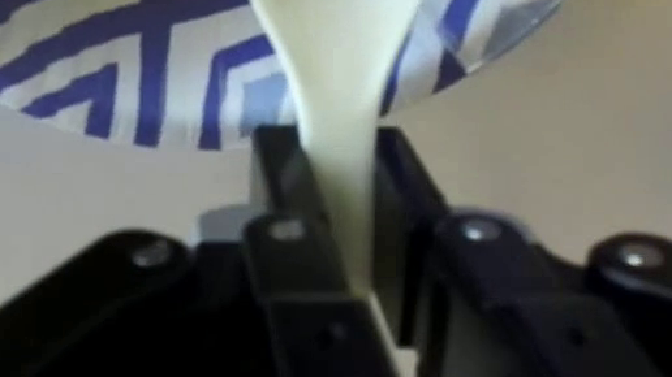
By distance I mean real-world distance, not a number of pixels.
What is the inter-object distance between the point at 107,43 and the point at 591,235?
0.15m

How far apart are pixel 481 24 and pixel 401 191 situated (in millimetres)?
38

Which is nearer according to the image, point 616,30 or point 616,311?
point 616,311

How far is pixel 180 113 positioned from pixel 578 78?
0.341 ft

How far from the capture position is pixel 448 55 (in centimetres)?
17.0

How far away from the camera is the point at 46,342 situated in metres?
0.10

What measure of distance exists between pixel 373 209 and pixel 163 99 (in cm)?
4.3

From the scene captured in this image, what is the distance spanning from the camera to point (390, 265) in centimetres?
15.0

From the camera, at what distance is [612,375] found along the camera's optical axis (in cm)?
10.0

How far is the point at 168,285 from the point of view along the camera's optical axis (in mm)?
114

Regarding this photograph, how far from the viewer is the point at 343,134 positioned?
0.15 meters

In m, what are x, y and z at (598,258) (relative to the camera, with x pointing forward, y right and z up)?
(0.131, 0.032, -0.008)

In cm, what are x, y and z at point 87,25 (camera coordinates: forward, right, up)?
(17.1, -4.6, 3.0)

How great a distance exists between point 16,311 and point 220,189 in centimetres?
13.6

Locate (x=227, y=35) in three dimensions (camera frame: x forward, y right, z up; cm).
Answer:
(17.5, -2.0, 2.8)

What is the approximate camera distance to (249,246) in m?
0.13

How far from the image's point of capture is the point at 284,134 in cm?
16.3

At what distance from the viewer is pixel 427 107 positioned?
0.765ft
